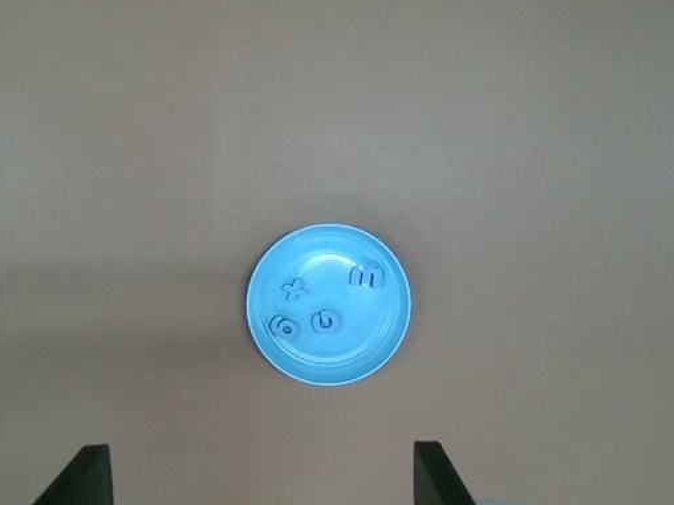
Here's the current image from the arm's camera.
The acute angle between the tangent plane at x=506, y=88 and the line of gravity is 90 deg.
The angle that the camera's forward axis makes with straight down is 7 deg.
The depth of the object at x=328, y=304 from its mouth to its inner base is 19 mm.
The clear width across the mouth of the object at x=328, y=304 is 186 mm.
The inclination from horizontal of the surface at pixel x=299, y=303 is 1 deg.
